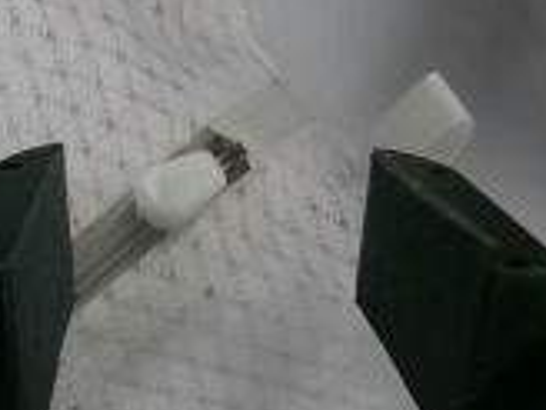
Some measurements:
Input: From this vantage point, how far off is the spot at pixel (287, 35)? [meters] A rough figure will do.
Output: I'd estimate 0.18 meters.
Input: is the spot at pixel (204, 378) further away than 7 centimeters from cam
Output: Yes
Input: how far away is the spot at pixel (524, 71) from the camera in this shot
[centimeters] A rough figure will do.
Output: Depth: 23 centimeters.
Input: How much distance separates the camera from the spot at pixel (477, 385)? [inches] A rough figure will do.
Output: Maybe 3 inches.
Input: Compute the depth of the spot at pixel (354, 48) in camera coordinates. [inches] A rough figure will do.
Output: 8 inches or so.
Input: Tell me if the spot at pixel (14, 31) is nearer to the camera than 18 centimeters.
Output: Yes
